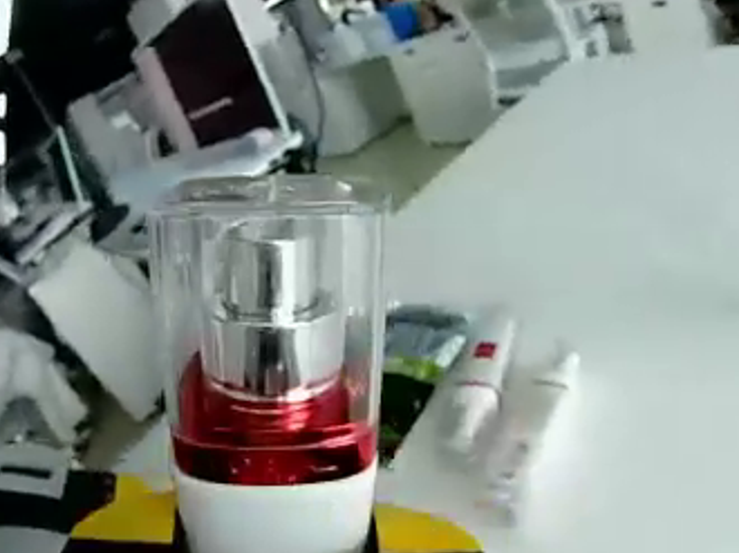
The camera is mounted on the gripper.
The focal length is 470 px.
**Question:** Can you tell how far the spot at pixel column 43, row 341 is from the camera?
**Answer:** Roughly 161.6 cm

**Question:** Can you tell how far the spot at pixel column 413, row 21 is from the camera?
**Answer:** Roughly 261.1 cm

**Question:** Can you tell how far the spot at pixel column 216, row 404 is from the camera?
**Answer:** Roughly 7.4 cm

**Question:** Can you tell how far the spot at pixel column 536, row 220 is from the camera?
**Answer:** Roughly 46.5 cm

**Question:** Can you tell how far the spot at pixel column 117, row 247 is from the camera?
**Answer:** Roughly 56.9 cm

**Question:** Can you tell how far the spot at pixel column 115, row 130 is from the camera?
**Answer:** Roughly 374.3 cm

